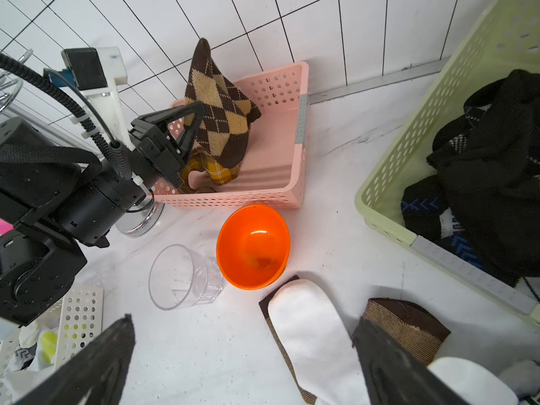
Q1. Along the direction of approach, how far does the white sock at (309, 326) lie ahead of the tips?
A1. 13.2 centimetres

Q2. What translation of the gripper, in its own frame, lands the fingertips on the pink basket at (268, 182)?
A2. Right 3.9 centimetres, then down 6.2 centimetres, then forward 31.3 centimetres

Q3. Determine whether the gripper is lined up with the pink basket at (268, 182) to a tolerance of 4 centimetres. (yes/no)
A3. No

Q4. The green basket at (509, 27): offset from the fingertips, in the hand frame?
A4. Right 31.2 centimetres, then up 14.1 centimetres, then forward 26.7 centimetres

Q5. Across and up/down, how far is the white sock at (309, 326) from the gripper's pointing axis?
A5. Right 8.1 centimetres, then down 17.6 centimetres

